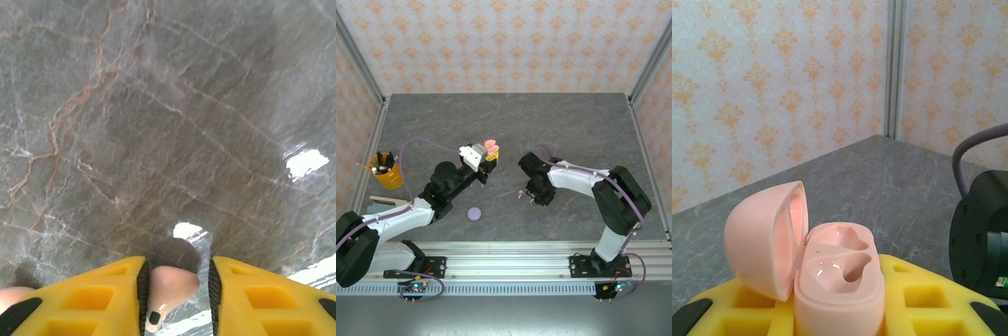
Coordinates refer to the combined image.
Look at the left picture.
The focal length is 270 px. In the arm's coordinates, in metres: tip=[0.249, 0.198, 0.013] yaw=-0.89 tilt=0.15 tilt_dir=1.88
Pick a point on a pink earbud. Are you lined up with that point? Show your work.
Pink earbud: pixel (170, 283)
Spot straight below the gripper: (179, 268)
Error right in the image ≈ -0.002 m
Error up in the image ≈ 0.000 m
Image right, in the arm's axes = (cos(yaw), sin(yaw)) = (cos(-0.89), sin(-0.89)) = (0.629, -0.777)
Image up, in the arm's axes = (-sin(yaw), cos(yaw)) = (0.777, 0.629)
Move = error right · image right + error up · image up = -0.002 · (0.629, -0.777) + 0.000 · (0.777, 0.629) = (-0.001, 0.002) m
Target = tip + move = (0.249, 0.198) + (-0.001, 0.002) = (0.248, 0.200) m
Distance to move = √((-0.001)² + 0.002²) = 0.002 m
Lined up (within 0.02 m)? 0.002 < 0.02, so yes
